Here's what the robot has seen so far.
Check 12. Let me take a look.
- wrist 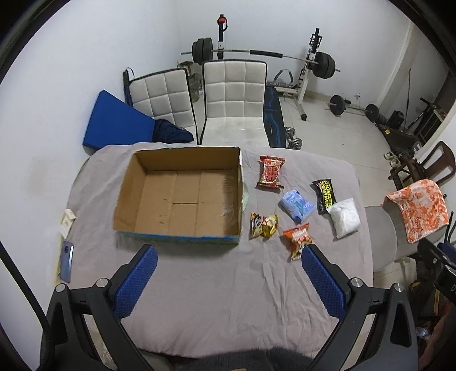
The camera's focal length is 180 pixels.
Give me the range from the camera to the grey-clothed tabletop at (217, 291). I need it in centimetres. 36.1 cm
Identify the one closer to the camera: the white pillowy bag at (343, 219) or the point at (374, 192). the white pillowy bag at (343, 219)
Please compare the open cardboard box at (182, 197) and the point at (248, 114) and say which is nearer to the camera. the open cardboard box at (182, 197)
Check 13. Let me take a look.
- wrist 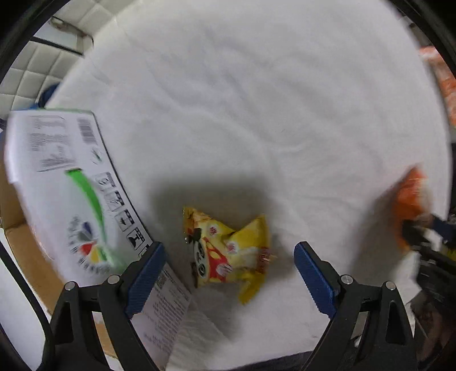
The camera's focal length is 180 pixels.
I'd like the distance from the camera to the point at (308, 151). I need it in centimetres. 14.9 cm
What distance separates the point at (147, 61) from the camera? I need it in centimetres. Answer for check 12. 88.6 cm
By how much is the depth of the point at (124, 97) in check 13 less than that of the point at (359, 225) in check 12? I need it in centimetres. 29.4 cm
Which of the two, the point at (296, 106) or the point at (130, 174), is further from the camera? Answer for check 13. the point at (130, 174)
